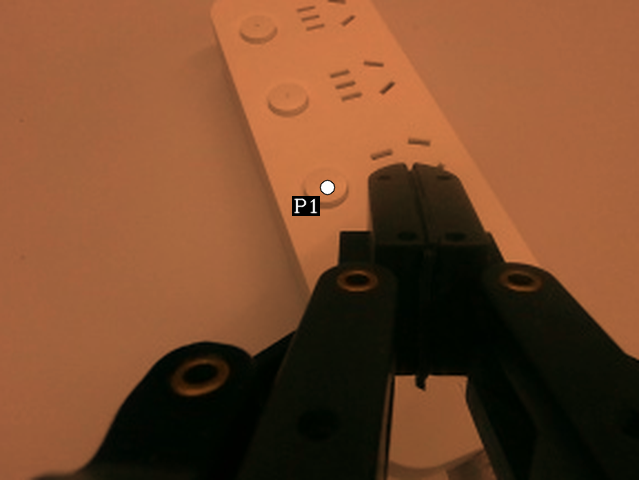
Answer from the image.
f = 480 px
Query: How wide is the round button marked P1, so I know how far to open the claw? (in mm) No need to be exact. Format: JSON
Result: {"answer_mm": 15}
